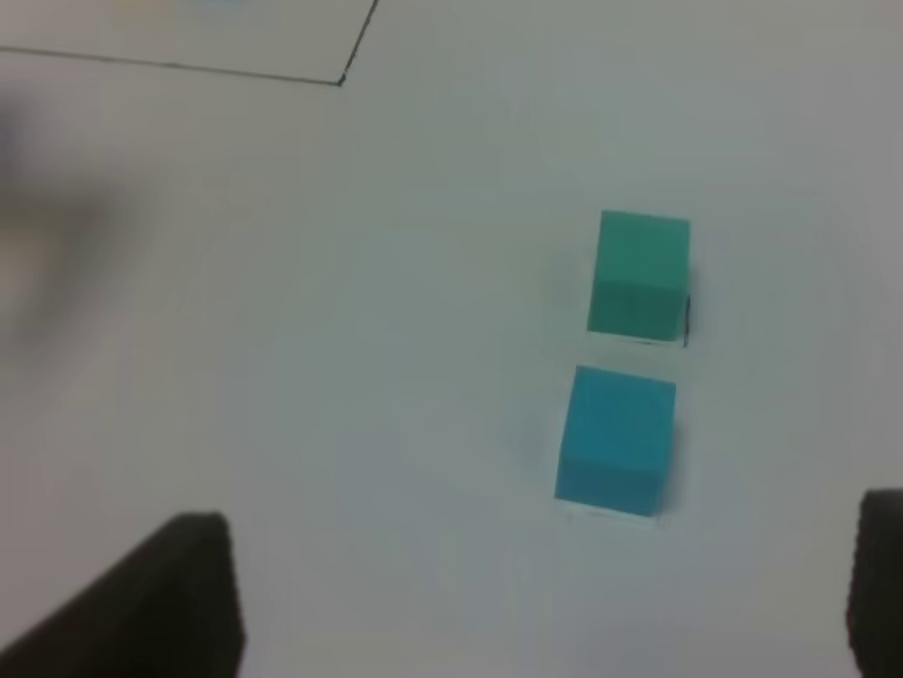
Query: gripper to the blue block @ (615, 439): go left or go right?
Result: I'm going with right.
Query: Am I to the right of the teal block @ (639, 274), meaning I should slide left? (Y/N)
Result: N
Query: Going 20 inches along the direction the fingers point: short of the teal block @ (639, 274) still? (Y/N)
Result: N
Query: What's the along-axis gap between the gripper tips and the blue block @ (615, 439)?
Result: 0.211 meters along the approach axis.
